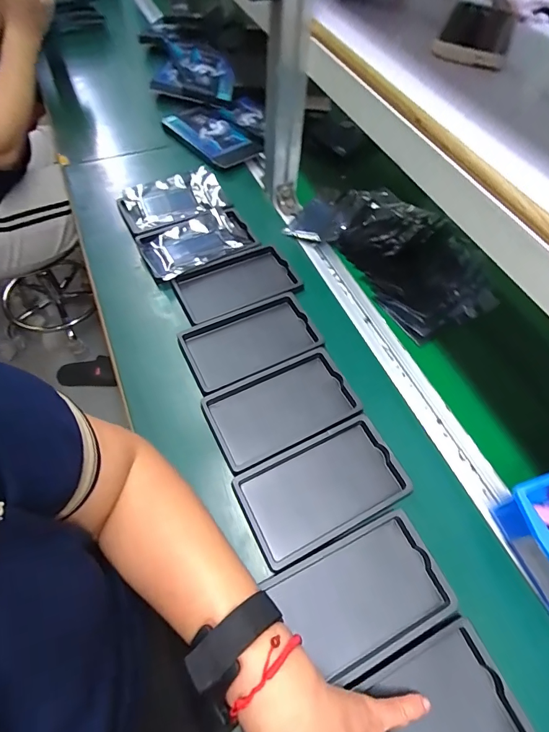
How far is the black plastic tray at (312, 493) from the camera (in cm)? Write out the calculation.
Opposite edges: (252, 530), (393, 456)
Physical size: about 16.0 cm
Size in pixels = sqrt((393 - 252)^2 + (530 - 456)^2) = 159 px
Focal length: about 390 px
Distance from the camera = focal length * physical size / size in pixels = 390 * 16.0 / 159 = 39.2 cm
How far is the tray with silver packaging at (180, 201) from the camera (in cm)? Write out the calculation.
Opposite edges: (122, 215), (219, 183)
Physical size: about 15.8 cm
Size in pixels = sqrt((219 - 122)^2 + (215 - 183)^2) = 102 px
Distance from the camera = focal length * physical size / size in pixels = 390 * 15.8 / 102 = 60.4 cm
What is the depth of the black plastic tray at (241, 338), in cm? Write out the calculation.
Opposite edges: (189, 366), (306, 315)
Physical size: about 15.8 cm
Size in pixels = sqrt((306 - 189)^2 + (366 - 315)^2) = 128 px
Distance from the camera = focal length * physical size / size in pixels = 390 * 15.8 / 128 = 48.1 cm
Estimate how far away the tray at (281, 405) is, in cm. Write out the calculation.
Opposite edges: (216, 438), (343, 377)
Physical size: about 15.5 cm
Size in pixels = sqrt((343 - 216)^2 + (438 - 377)^2) = 141 px
Distance from the camera = focal length * physical size / size in pixels = 390 * 15.5 / 141 = 42.9 cm
